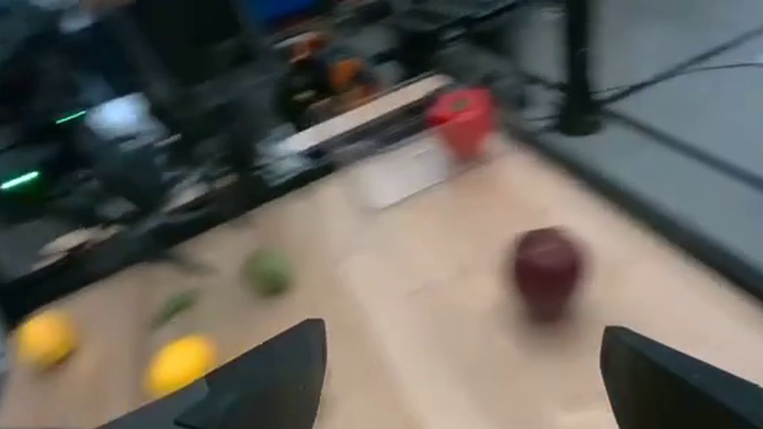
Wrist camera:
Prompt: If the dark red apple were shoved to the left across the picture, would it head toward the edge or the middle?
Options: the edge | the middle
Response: the middle

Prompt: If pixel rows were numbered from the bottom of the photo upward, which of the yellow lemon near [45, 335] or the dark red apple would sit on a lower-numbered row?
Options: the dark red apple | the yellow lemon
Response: the yellow lemon

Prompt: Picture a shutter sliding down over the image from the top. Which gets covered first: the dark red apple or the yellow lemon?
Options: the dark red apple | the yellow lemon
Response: the dark red apple

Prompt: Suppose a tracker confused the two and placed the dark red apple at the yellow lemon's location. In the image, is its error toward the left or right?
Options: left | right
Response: left

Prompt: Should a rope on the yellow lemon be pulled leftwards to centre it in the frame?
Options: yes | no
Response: no

